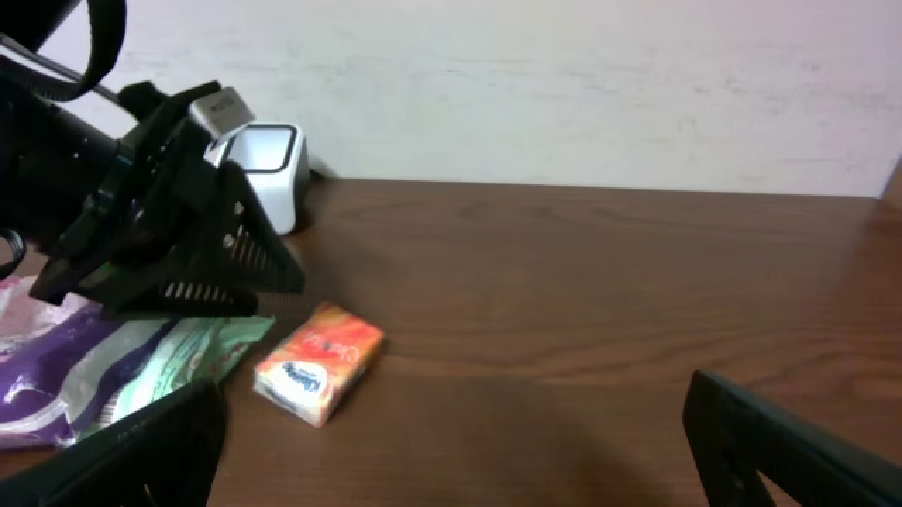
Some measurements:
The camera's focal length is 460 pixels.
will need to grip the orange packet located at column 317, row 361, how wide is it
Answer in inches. Close to 3 in.
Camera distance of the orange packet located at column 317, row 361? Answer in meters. Close to 0.29 m.
